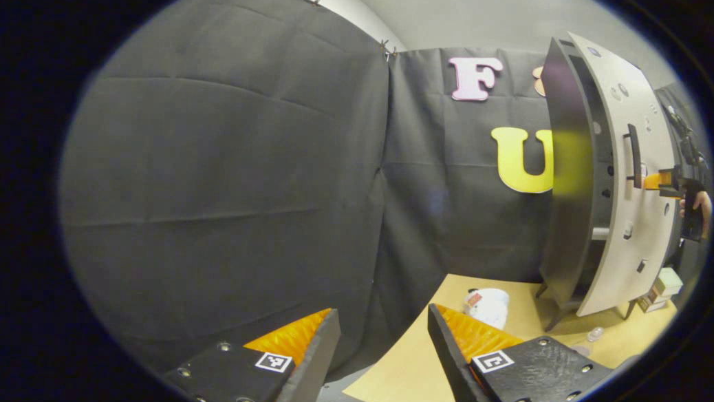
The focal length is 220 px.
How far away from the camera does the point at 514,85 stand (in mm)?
761

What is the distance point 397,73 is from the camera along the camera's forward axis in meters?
1.08

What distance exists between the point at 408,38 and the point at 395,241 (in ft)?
9.93

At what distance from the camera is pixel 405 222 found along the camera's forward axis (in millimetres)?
1038

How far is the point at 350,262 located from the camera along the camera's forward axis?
920 mm

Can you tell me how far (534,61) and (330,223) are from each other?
1.46m

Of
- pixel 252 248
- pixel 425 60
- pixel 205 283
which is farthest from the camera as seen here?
pixel 425 60

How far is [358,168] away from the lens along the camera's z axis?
3.120ft

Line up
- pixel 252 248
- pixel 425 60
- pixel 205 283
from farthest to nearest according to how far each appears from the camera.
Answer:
pixel 425 60
pixel 252 248
pixel 205 283

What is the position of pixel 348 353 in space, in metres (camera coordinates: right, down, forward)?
(-0.075, 0.902, 0.894)

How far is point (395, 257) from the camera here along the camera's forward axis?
1076mm

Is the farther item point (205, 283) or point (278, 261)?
point (278, 261)

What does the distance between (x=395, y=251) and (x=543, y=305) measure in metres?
0.76

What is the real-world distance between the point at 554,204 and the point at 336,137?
879mm

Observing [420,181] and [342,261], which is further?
[420,181]

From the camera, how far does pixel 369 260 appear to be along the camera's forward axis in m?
1.03

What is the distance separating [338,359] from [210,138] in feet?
3.88

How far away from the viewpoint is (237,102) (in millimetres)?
502

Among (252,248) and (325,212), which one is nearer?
(252,248)

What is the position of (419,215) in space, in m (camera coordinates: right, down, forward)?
(0.293, 0.080, 1.008)

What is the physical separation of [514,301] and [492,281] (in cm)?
21.5

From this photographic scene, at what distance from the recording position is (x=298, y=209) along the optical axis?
70.8cm

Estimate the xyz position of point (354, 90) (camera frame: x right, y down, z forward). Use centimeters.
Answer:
(-2.5, -57.9, 90.4)
